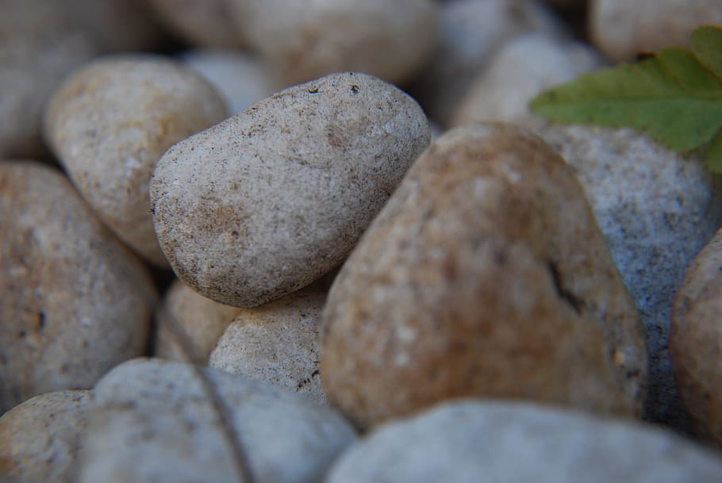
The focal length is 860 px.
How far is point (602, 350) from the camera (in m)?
0.115
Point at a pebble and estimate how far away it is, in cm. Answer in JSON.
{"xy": [482, 290], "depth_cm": 10.6}
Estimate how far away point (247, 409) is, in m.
0.115
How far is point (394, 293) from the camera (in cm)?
10.9
